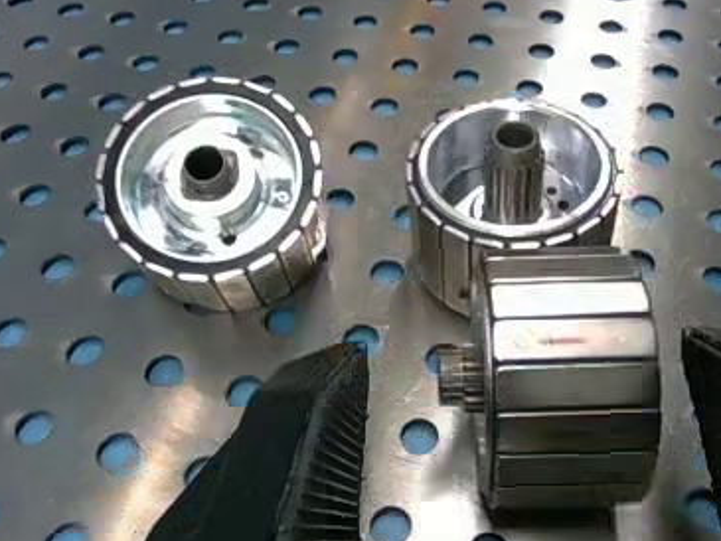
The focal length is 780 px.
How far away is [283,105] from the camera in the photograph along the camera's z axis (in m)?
0.133

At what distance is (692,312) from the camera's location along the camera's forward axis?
13.4 centimetres

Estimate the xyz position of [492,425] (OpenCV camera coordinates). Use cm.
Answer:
(1.7, 2.0, 9.9)

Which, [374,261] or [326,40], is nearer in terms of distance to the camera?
[374,261]

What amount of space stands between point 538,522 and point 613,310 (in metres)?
0.036

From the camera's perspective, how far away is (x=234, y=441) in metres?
0.087

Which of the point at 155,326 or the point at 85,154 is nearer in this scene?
the point at 155,326

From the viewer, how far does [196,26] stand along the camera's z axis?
0.198 metres

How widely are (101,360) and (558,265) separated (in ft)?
0.260

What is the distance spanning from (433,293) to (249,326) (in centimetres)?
3.3

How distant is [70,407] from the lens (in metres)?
0.133

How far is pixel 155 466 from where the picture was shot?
0.410 feet

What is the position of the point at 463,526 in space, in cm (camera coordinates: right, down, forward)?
(1.5, 3.7, 11.3)

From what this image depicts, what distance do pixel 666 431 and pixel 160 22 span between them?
15.4cm

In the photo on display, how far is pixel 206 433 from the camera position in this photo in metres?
0.128

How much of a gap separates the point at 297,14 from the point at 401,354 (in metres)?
0.104

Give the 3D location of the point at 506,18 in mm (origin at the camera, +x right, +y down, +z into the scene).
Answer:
(37, -64, 193)

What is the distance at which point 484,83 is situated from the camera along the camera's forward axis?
0.178 m

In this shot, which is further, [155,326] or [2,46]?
[2,46]

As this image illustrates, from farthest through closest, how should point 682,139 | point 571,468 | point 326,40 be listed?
point 326,40 > point 682,139 > point 571,468

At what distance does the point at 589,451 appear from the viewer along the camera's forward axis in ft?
0.321

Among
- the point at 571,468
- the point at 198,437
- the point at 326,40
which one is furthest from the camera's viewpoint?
the point at 326,40

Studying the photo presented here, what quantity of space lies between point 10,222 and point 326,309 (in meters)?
0.066
